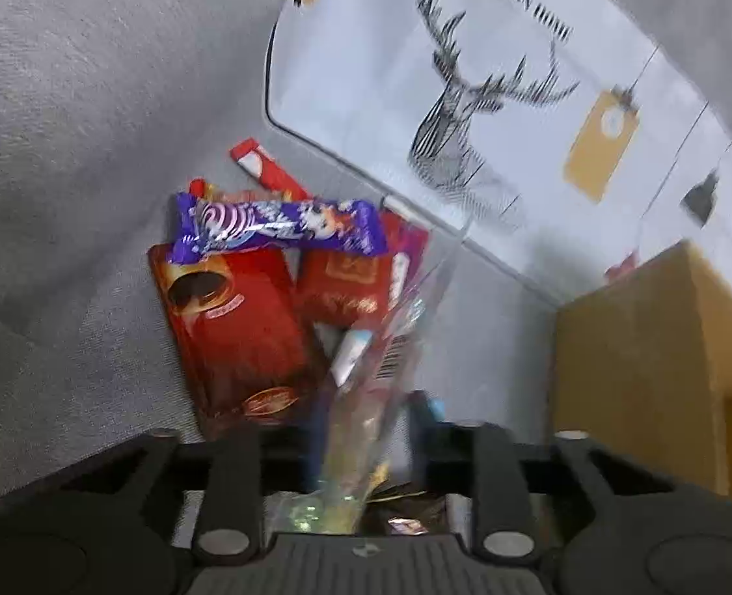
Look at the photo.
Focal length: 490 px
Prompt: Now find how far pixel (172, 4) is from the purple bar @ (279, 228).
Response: 136 millimeters

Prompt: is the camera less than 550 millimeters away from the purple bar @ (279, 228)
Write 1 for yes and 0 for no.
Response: 1

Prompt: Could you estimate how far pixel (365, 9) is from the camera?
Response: 364 millimeters

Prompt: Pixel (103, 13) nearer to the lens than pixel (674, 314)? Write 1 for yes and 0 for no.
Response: 1

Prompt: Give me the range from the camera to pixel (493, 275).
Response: 380 millimeters

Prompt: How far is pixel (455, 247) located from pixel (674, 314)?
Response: 174 millimeters

